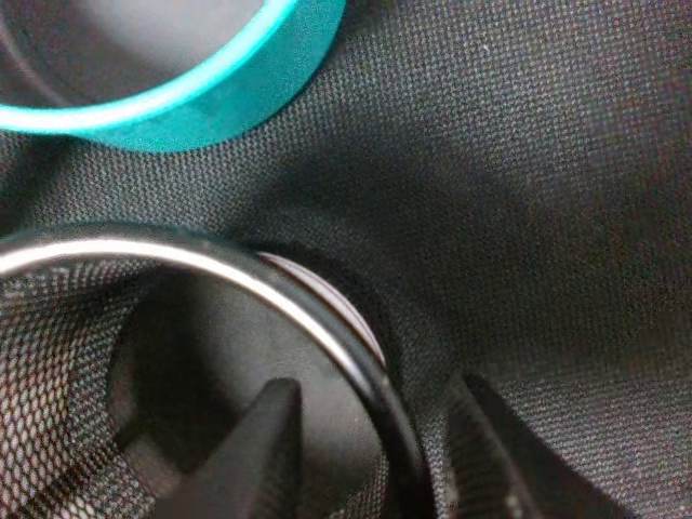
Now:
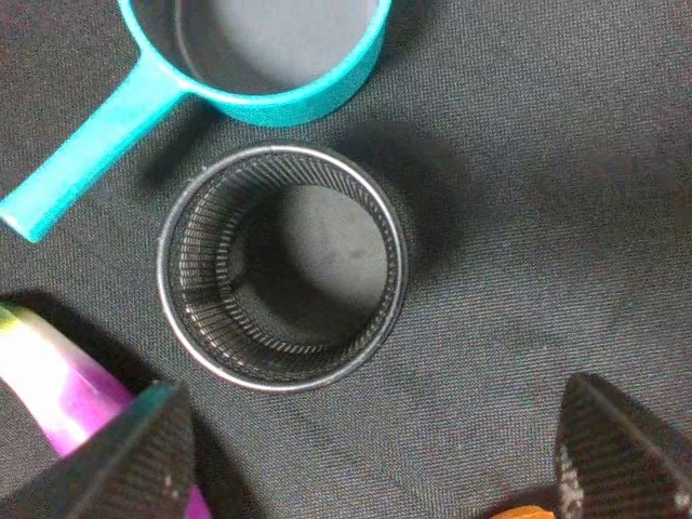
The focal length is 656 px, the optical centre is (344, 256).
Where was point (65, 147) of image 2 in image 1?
out of view
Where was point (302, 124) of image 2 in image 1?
[222, 142]
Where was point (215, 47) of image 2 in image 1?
[57, 19]
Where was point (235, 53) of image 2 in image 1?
[92, 27]
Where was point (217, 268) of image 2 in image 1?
[77, 426]
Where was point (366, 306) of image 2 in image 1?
[359, 456]
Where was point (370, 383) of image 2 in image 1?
out of view
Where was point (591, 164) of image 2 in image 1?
out of view
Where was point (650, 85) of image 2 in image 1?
out of view
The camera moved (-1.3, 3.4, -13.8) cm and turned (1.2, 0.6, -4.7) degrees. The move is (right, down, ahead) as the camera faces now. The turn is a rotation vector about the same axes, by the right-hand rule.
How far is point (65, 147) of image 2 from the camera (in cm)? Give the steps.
Same point in image 1: out of view, so can't triangulate
Estimated depth ≈ 25.9 cm
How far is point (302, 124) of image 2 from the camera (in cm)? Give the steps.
Same point in image 1: (222, 142)
Lens distortion: small
Corrected for the turn = (222, 142) rotated by (-1.2, -0.6, 4.7) degrees = (225, 146)
Parallax in x = 225 − 302 = -77 px
Pixels from centre = 225 − 344 = -119 px
Depth = (focal length × move right − pixels from centre × move ahead) / parallax = (656 × (-1.3) − (-119) × (-13.8)) / (-77) = (-852.8 − 1642.2) / (-77) = -2495 / (-77) = 32.4 cm
